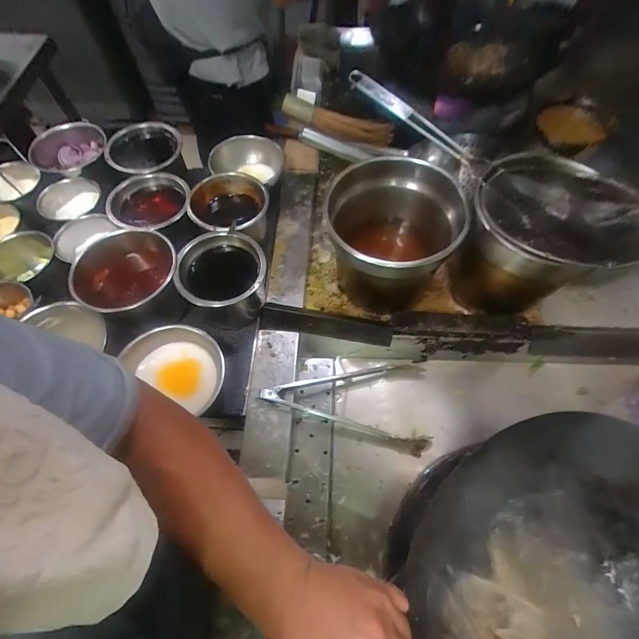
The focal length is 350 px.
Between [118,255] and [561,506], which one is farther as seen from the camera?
[118,255]

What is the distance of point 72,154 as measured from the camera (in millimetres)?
846

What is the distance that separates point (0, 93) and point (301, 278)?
39.82 inches

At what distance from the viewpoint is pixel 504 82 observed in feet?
2.961

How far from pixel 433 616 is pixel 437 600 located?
16mm

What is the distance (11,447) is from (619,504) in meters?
0.633

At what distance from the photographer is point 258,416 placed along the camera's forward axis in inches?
23.36

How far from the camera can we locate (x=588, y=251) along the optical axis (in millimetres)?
551

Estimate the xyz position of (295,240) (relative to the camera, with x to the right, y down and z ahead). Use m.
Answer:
(-0.053, -0.175, 0.769)

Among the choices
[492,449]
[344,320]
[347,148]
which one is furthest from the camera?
[347,148]

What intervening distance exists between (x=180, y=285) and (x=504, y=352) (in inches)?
23.69

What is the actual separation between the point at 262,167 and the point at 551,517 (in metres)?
0.901

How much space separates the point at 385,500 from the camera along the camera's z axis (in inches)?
21.79

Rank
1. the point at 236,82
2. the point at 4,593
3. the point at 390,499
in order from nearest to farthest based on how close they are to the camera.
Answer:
the point at 4,593 < the point at 390,499 < the point at 236,82

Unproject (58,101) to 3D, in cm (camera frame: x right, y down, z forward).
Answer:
(-86.9, -72.5, 115.0)

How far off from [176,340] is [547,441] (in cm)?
56.4

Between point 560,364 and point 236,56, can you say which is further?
point 236,56

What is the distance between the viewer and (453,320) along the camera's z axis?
25.60 inches

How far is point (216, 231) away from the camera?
0.654 metres

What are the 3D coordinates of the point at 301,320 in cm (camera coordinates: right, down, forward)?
(-3.3, 0.2, 65.5)

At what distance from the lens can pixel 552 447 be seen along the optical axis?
0.412 m

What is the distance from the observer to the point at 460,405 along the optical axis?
0.620m
